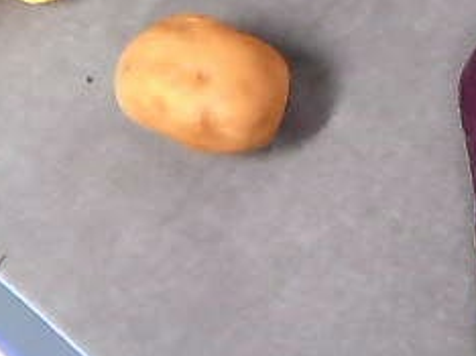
Q1. Measure the width of the potato at (200, 82) from the image. (in millimetres)
A1. 58 mm

Q2. How far is the potato at (200, 82) from me, looking through this camera in millimetres?
A2. 420 mm

Q3. How big is the potato at (200, 82) along its longest side in millimetres?
A3. 86 mm

